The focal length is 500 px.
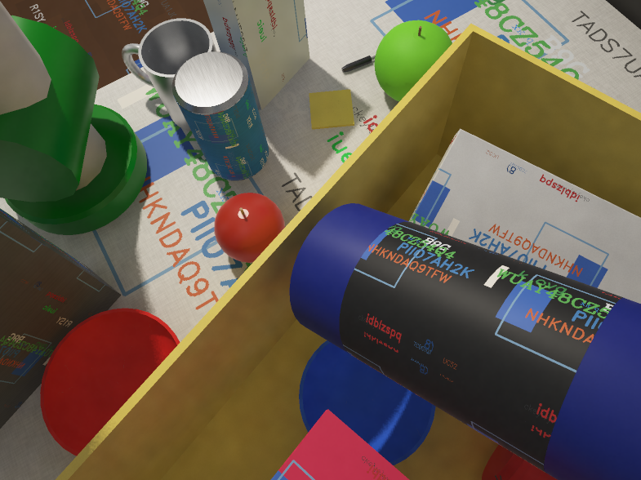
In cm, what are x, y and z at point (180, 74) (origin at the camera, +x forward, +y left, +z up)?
(42.7, 11.9, 14.1)

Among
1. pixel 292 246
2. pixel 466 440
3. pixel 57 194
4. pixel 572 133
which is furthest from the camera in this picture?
pixel 57 194

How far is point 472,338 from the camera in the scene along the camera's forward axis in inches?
8.81

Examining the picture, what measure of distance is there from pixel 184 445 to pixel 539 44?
1.820 ft

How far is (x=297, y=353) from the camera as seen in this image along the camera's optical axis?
1.477ft

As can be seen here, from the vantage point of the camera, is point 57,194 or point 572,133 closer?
point 572,133

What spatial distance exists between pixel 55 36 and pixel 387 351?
15.13 inches

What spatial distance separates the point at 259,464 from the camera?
417 millimetres

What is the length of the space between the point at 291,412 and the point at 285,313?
0.088 m

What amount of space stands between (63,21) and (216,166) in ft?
4.299

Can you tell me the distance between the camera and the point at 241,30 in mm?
449

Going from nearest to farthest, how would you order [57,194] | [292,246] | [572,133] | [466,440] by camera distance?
1. [292,246]
2. [572,133]
3. [466,440]
4. [57,194]

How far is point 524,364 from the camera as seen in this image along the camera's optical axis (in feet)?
0.686

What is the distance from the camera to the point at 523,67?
14.17 inches

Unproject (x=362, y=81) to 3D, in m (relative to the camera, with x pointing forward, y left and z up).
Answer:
(0.564, -0.048, 0.179)

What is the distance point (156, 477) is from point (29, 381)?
0.477 ft

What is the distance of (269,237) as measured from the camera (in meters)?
0.447

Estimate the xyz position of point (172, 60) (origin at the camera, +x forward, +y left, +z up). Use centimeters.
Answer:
(53.6, 15.8, 19.3)

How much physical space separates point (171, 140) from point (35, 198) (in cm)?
15.1

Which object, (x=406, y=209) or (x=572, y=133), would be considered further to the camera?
(x=406, y=209)

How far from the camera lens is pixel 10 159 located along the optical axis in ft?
1.300

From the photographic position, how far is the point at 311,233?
29.4 centimetres
